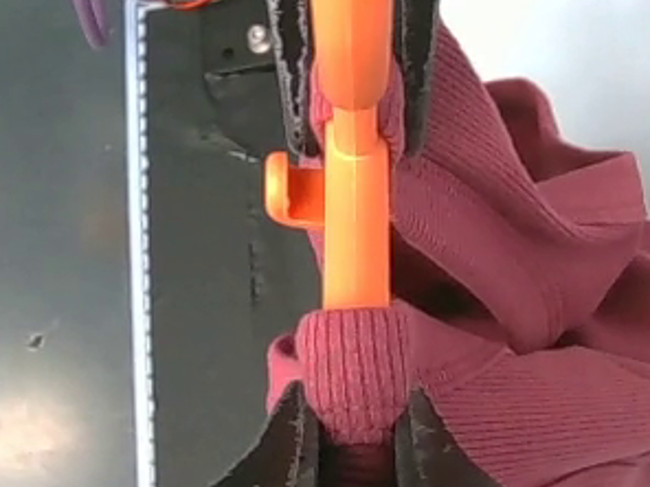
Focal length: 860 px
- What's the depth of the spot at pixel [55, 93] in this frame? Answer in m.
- Roughly 0.503 m
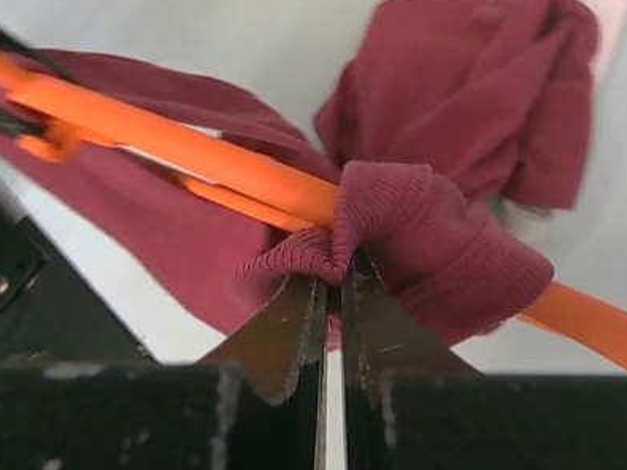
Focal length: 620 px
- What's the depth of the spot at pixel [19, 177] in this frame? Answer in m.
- Roughly 0.498 m
